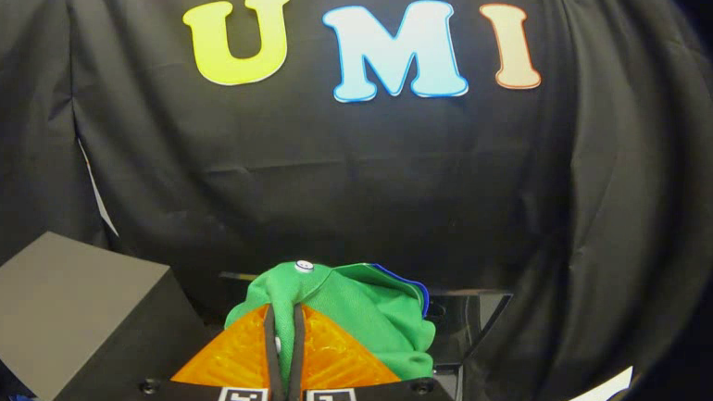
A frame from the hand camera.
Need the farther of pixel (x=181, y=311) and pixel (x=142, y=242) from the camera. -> pixel (x=142, y=242)
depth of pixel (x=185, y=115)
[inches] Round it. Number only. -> 29
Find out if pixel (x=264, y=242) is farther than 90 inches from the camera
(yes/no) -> No.
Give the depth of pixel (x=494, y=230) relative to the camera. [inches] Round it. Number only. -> 37
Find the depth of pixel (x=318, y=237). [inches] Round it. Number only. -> 36
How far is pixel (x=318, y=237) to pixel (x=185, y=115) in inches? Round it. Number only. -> 23
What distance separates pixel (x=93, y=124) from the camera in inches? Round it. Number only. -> 27
